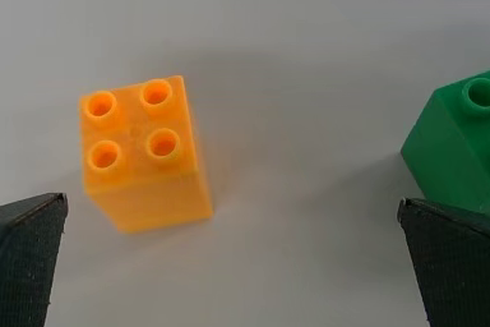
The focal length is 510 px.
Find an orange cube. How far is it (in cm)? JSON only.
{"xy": [143, 167], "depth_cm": 14.1}
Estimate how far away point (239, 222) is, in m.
0.169
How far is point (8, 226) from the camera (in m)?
0.075
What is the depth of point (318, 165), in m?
0.171
